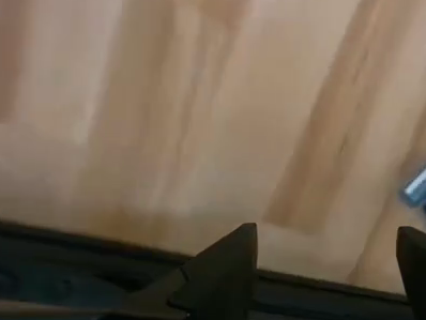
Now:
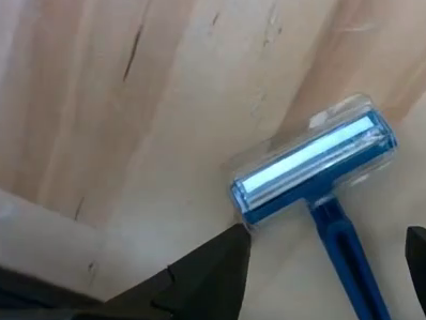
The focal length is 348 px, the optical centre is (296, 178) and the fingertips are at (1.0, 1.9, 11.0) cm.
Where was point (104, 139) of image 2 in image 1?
[326, 184]
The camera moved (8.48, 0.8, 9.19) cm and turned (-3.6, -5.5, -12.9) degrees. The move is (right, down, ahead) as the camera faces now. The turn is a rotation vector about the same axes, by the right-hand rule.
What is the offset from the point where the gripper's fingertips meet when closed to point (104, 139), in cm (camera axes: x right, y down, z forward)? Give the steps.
Same point in image 1: (326, 184)
Lens distortion: small
Without the rotation = (326, 184) rotated by (3.6, 5.5, 12.9) degrees = (360, 173)
Shift in x = 360 - 104 = 256 px
Pixels from centre = 360 - 296 = 64 px
Depth = (focal length * move right - pixels from centre * move ahead) / shift = (348 * 8.48 - 64 * 9.19) / 256 = (2951.04 - 588.16) / 256 = 2362.88 / 256 = 9.2 cm
Right of the camera = (x - centre x) * depth / focal length = (104 - 296) * 9.2 / 348 = -5.1 cm
Down from the camera = (y - centre y) * depth / focal length = (139 - 178) * 9.2 / 348 = -1.0 cm
From the fingertips = (right, down, depth) - fingertips = (-5.1, -1.0, 9.2) - (1.0, 1.9, 11.0) = (-6.1, -2.9, -1.8) cm
Is that point where the fingertips would close? no
